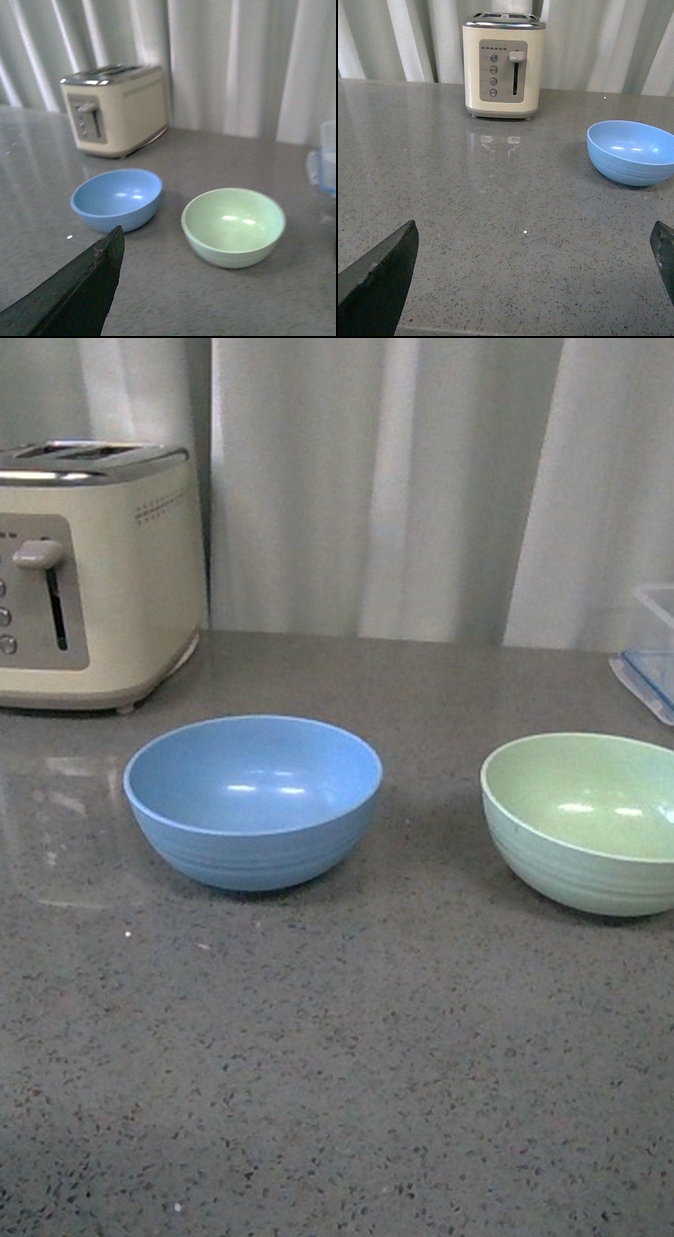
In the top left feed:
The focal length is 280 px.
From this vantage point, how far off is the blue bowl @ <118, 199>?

It's about 48.4 cm away.

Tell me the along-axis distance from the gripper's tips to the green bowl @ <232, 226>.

The green bowl @ <232, 226> is 25.0 cm ahead.

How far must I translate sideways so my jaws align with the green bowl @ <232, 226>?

Something like 2.5 cm to the right.

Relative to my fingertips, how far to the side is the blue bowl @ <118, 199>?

Roughly 17.0 cm to the left for the blue bowl @ <118, 199>.

